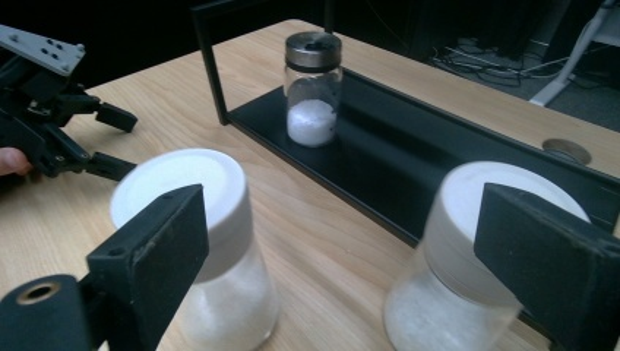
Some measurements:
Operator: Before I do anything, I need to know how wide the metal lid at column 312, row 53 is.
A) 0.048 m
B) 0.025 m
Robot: A
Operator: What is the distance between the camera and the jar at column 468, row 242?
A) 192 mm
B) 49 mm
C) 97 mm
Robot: C
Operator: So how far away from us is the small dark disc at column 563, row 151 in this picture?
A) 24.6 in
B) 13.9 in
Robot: B
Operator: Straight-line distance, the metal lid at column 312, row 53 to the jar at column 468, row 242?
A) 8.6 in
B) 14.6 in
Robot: A
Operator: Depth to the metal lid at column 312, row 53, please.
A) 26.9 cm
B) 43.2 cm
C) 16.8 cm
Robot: A
